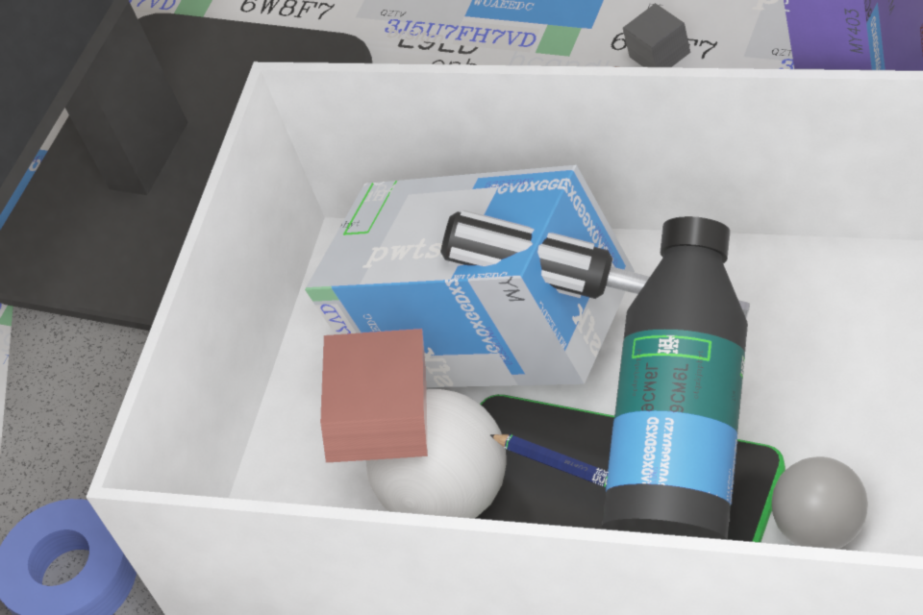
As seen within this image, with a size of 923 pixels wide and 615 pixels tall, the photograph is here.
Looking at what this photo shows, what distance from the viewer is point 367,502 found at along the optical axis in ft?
3.46

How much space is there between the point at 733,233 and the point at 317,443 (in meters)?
0.24

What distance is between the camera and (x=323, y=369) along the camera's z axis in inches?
38.53

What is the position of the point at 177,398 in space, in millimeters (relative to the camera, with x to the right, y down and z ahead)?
(-133, 43, 1015)

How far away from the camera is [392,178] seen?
1.13 meters

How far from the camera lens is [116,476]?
961 millimetres

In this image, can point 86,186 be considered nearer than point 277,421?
No

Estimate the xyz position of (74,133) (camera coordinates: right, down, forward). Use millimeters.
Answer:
(-224, -101, 1253)

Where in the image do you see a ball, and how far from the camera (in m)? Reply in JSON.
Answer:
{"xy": [819, 504], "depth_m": 0.950}

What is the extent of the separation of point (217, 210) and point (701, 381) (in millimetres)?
270

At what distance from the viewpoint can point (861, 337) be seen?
1.05m

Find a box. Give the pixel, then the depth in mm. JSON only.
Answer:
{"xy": [471, 302], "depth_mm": 1003}

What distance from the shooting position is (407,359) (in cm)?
98.0

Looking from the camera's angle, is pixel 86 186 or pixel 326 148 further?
pixel 86 186

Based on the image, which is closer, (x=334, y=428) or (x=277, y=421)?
(x=334, y=428)

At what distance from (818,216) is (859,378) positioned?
92 millimetres

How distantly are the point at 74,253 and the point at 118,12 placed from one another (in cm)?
14.1

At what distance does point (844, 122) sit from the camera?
101.8cm

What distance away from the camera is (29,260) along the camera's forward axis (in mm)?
1198
